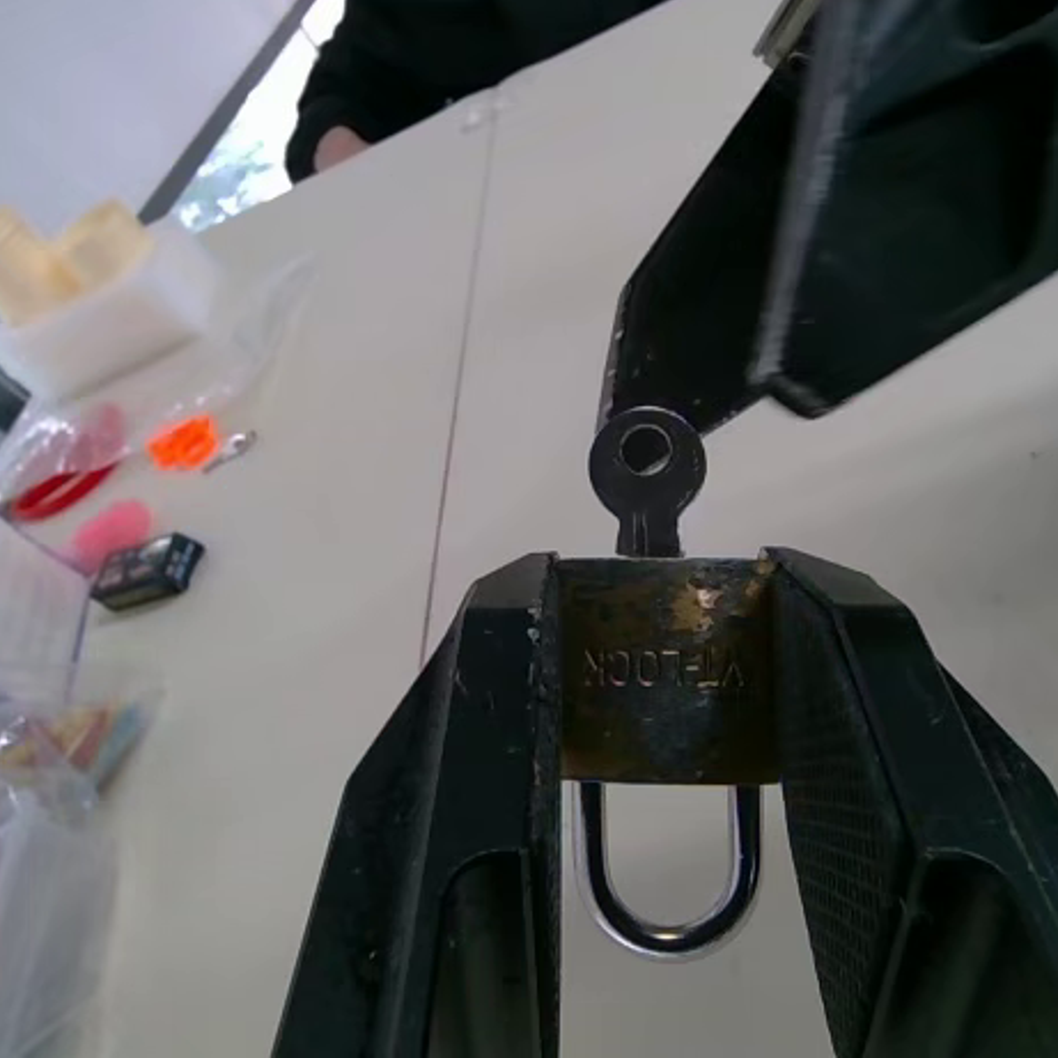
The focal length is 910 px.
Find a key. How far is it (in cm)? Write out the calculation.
Pixel: (646, 462)
Edges: (590, 481), (703, 481)
Apparent size = 703 − 590 = 113 px
True size ≈ 1.3 cm
Distance = focal length × true size ÷ apparent size = 910 × 1.3 ÷ 113 = 10.5 cm
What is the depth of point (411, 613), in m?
0.314
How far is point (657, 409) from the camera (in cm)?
10.5
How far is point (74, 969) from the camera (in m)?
0.264
